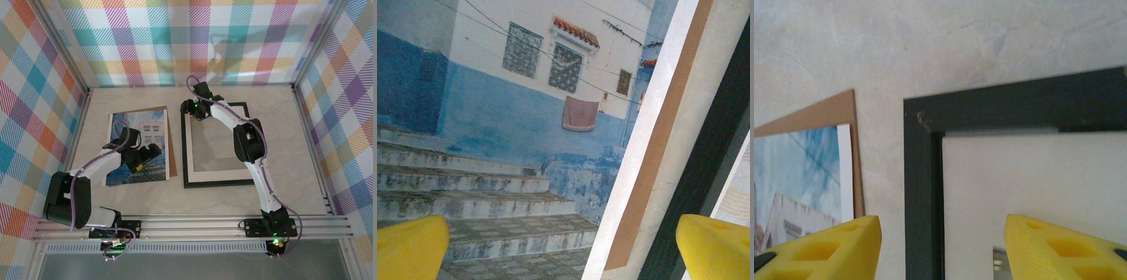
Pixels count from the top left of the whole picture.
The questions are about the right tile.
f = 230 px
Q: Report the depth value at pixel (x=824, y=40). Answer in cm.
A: 20.7
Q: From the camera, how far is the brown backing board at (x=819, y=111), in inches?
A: 8.3
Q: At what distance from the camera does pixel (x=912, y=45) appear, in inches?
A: 6.0
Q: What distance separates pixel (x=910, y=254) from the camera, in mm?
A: 122
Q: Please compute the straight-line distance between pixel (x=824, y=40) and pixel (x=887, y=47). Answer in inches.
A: 3.3
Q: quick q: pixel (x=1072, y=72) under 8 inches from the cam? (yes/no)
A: Yes.
